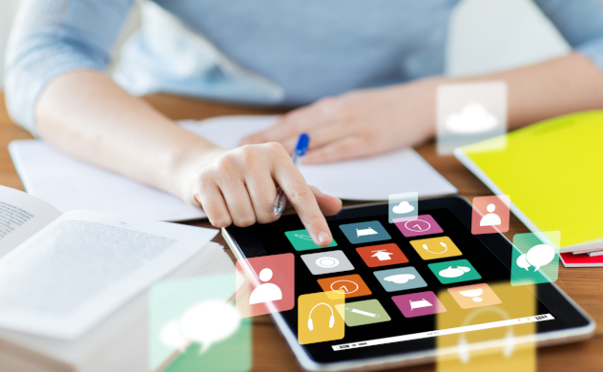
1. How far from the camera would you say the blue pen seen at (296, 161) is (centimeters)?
Depth: 70.0 centimetres.
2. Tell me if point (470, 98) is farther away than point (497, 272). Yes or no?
yes
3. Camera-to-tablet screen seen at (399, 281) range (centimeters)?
54.2 centimetres, roughly.
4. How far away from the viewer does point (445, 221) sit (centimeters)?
Roughly 61.0 centimetres.
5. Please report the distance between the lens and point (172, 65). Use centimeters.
Roughly 97.4 centimetres.
